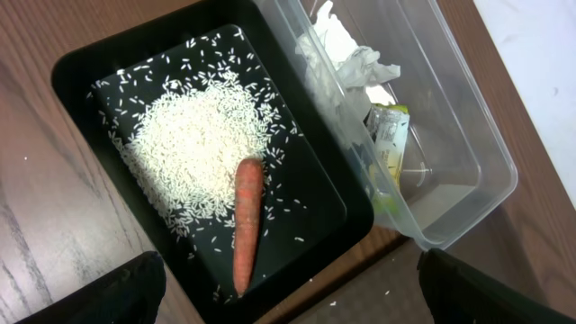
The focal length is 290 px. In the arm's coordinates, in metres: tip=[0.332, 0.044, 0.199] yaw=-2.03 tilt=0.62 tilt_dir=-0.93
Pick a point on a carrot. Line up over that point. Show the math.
Carrot: pixel (248, 184)
Spot straight below the gripper: (225, 214)
Gap right in the image ~ 0.018 m
Gap up in the image ~ 0.029 m
Image right, in the arm's axes = (cos(yaw), sin(yaw)) = (cos(-2.03), sin(-2.03)) = (-0.443, -0.896)
Image up, in the arm's axes = (-sin(yaw), cos(yaw)) = (0.896, -0.443)
Move = gap right * image right + gap up * image up = 0.018 * (-0.443, -0.896) + 0.029 * (0.896, -0.443) = (0.018, -0.029) m
Target = tip + move = (0.332, 0.044) + (0.018, -0.029) = (0.350, 0.015) m
Length of the move = sqrt(0.018**2 + (-0.029)**2) = 0.034 m
Lined up before moving (within 0.02 m)? 0.034 >= 0.02, so no
